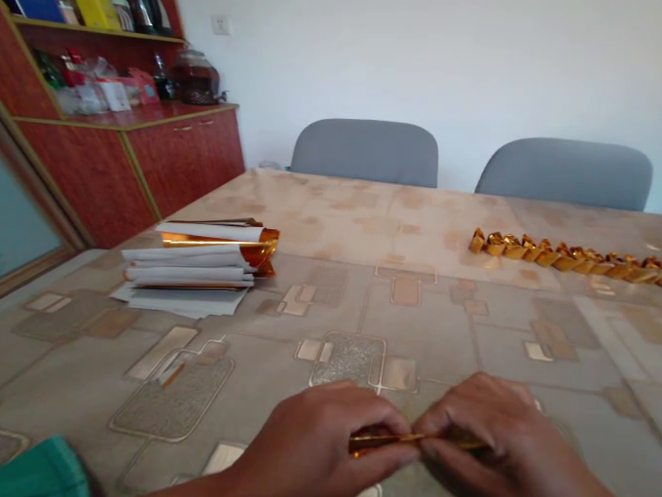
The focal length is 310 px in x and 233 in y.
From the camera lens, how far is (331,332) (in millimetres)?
352

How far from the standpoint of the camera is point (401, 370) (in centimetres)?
31.3

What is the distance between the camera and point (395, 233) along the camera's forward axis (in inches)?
21.03

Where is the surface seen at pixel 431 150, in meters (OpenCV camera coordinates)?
(0.280, -0.364, 0.798)

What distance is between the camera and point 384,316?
14.71 inches

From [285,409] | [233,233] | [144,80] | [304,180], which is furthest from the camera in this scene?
[144,80]

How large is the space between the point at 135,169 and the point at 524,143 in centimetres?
130.4

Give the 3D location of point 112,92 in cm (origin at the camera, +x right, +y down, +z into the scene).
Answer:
(-83.5, -80.2, 118.0)

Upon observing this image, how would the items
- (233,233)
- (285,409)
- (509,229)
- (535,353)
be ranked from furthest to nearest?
(509,229), (233,233), (535,353), (285,409)

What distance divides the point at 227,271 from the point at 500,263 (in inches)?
15.78

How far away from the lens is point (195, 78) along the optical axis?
1398 millimetres

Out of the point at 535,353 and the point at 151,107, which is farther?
the point at 151,107

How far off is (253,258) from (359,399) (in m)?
0.269

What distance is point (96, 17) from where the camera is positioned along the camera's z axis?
3.455ft

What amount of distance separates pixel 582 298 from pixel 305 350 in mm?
378

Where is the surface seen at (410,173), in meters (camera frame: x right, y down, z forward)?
(0.220, -0.276, 0.805)

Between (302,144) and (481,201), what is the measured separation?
1.644 ft

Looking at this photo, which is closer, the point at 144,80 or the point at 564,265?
the point at 564,265

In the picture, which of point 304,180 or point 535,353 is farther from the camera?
point 304,180

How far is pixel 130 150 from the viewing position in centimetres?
112.4

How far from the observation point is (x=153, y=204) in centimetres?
132.2

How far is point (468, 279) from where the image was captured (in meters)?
0.436

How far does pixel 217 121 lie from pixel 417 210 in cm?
137.8
